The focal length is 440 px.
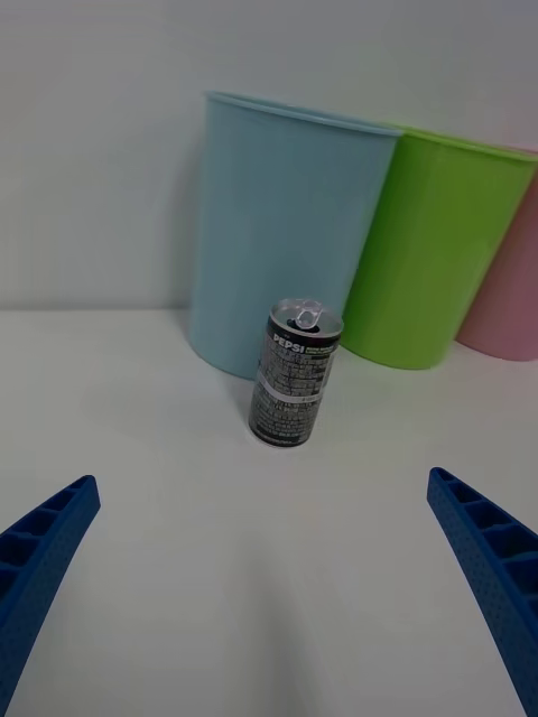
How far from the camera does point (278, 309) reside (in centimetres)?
31.2

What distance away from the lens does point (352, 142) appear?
30.5cm

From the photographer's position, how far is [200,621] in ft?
0.704

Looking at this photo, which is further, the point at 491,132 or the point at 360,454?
the point at 491,132

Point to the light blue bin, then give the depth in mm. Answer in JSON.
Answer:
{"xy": [280, 224], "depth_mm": 336}

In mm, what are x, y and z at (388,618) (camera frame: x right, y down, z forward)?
(64, 137, 231)

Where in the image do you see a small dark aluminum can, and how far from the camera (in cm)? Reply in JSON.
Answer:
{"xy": [294, 374], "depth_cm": 30.3}

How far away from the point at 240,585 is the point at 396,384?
27.9 centimetres

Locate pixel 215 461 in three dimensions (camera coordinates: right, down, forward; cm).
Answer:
(-3.7, 7.2, 31.4)

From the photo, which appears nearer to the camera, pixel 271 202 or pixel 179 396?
pixel 271 202

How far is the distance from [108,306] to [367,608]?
0.384m

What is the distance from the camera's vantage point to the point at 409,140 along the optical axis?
37.6 centimetres

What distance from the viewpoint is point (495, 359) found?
544mm

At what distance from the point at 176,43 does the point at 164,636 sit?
1.424 feet

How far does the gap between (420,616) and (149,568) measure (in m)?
0.148

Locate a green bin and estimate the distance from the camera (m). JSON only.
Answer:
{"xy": [437, 263], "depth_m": 0.416}

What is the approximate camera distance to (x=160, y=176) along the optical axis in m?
0.423

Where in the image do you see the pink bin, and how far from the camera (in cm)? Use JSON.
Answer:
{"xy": [504, 291], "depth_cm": 50.6}

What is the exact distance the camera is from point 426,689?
0.204 m

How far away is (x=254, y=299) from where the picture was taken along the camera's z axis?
0.371m

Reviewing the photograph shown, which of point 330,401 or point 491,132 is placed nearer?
point 330,401
